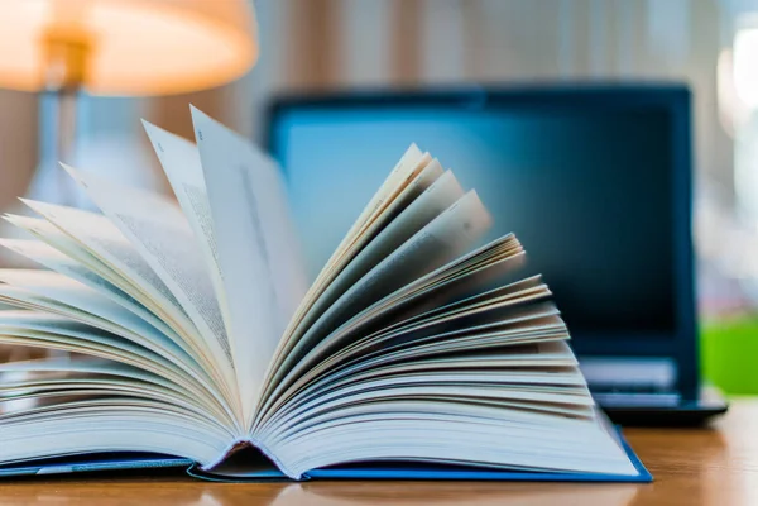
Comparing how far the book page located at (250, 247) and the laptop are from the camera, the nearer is the book page.
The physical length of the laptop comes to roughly 35.3 centimetres.
